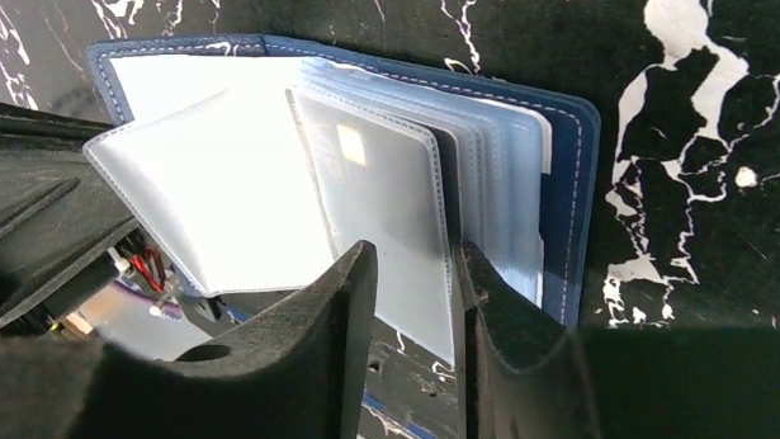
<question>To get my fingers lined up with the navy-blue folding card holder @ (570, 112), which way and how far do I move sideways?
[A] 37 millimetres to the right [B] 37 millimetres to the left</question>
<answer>A</answer>
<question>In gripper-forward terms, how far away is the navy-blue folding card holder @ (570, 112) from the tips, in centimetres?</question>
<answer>0.6 centimetres</answer>
